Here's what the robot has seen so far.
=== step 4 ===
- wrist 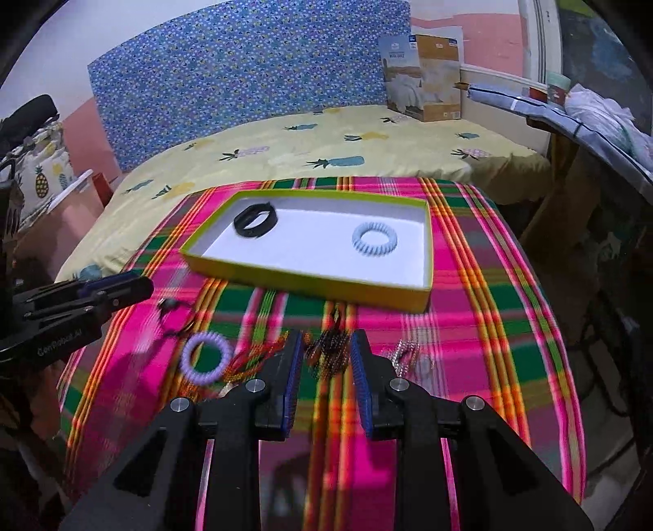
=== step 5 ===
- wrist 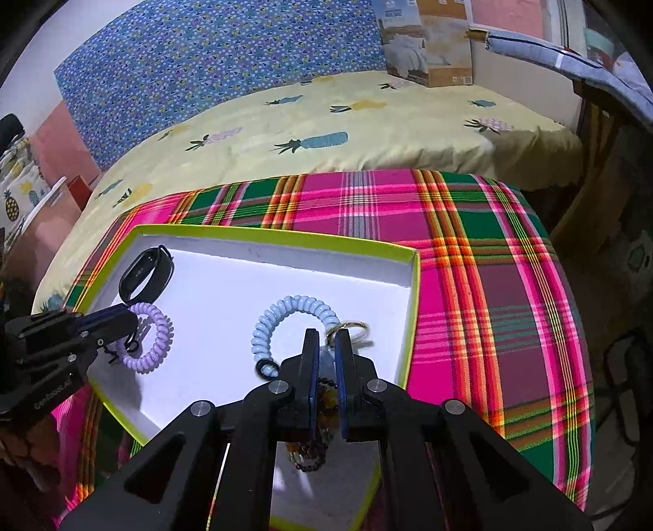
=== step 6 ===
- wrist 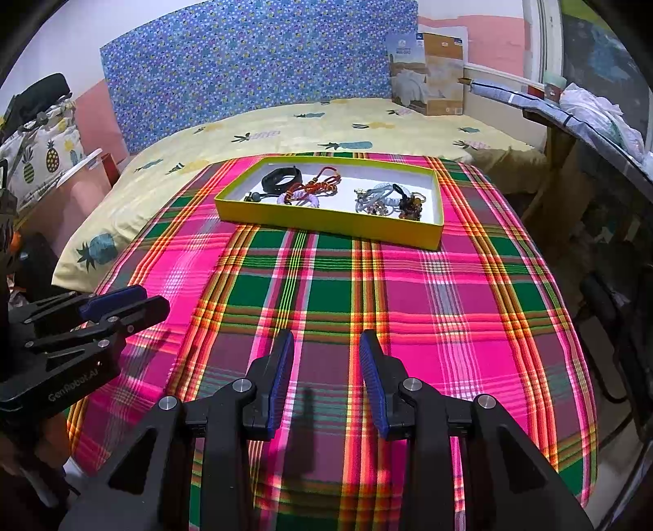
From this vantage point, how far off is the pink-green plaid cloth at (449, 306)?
~0.202 m
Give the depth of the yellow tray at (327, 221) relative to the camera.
~0.263 m
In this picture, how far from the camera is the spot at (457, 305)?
~0.202 m
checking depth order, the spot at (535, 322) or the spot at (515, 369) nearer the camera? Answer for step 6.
The spot at (515, 369)
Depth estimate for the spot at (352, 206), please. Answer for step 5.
~0.210 m
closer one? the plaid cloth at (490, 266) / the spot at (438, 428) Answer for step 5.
The spot at (438, 428)
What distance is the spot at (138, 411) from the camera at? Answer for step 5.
~0.121 m
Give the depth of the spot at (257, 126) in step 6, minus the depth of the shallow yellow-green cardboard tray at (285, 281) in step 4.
0.765 m
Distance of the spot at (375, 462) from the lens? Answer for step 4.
~0.132 m
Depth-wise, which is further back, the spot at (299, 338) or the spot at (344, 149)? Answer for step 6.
The spot at (344, 149)
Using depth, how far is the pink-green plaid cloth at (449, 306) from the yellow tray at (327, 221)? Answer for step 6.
~0.150 m
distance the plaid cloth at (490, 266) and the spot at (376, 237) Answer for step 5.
~0.088 m
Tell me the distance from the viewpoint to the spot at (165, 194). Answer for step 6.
~0.567 m
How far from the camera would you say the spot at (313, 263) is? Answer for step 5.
~0.168 m
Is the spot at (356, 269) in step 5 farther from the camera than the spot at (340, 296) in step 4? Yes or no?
No
